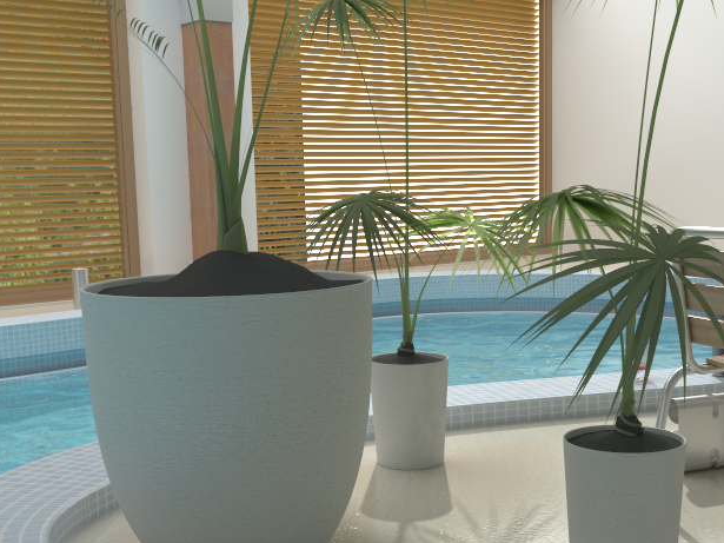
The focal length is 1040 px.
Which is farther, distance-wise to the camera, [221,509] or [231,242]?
[231,242]

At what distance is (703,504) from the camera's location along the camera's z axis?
8.93 ft

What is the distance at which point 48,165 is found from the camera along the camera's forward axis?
854 cm

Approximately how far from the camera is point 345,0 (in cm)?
312

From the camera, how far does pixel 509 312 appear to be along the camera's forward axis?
894cm

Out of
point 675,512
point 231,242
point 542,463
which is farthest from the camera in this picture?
point 542,463

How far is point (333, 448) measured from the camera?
7.27 feet

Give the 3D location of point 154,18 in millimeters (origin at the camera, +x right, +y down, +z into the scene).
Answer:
(-1670, -2032, 8550)

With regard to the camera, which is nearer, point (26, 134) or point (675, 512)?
point (675, 512)

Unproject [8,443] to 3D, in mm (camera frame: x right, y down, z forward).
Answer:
(-1599, 778, 4673)

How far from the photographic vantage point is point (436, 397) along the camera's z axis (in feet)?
10.2

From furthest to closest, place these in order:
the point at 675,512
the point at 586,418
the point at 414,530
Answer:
the point at 586,418, the point at 414,530, the point at 675,512

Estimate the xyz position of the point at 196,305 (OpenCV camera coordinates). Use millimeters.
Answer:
(-328, 68, 2063)

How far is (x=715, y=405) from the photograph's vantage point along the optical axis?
3.08 meters

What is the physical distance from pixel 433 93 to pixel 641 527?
31.2 feet

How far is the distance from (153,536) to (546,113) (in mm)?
10440

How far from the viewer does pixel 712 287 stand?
263cm

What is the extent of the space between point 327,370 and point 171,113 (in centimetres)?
684

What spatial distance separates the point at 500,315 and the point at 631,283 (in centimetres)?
708

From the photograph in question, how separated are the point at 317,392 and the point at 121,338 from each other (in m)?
0.42

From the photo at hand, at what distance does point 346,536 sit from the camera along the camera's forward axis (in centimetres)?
254

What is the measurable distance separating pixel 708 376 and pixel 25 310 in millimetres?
5335

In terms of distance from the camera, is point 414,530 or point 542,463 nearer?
point 414,530
